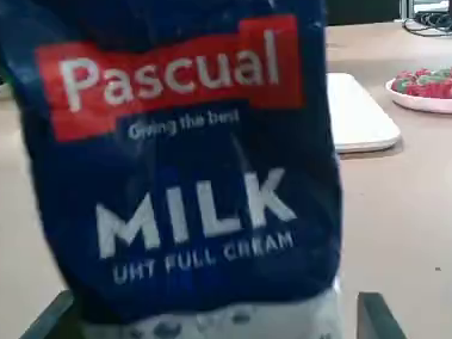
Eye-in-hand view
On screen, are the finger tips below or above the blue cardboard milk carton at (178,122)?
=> below
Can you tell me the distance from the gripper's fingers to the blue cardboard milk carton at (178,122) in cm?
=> 8.1 centimeters
